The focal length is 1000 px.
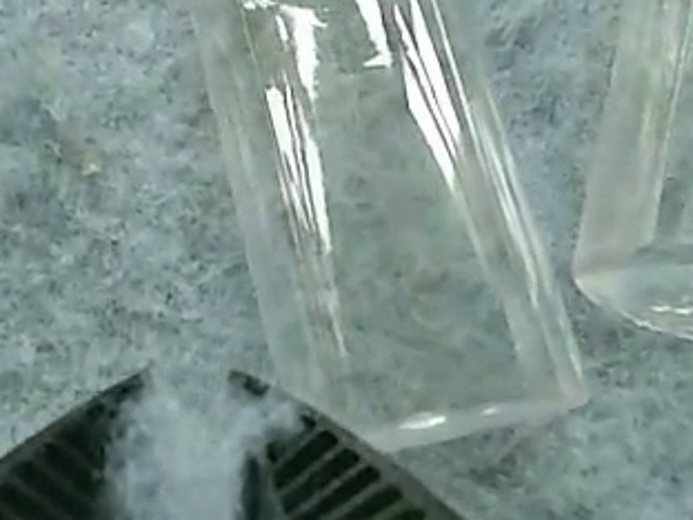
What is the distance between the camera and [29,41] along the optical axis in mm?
172

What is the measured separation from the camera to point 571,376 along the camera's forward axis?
171 millimetres

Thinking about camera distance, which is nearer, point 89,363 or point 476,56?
point 89,363

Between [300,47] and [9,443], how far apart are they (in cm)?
8.4

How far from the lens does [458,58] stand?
181 mm

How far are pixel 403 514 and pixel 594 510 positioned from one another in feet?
0.229

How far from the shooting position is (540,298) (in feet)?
0.567

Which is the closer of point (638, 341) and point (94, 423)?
point (94, 423)

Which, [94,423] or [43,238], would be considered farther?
[43,238]

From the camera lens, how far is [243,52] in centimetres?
17.6

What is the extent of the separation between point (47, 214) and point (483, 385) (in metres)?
0.078

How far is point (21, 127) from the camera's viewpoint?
16.8 cm

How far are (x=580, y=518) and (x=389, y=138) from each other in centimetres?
6.9

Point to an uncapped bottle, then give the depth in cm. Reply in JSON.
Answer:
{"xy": [376, 141], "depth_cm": 17.6}

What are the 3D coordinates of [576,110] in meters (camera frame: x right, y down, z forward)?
(0.040, -0.026, 0.181)

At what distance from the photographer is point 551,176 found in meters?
0.178

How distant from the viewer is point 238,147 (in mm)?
172

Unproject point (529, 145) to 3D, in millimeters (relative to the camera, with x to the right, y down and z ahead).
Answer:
(31, -20, 179)
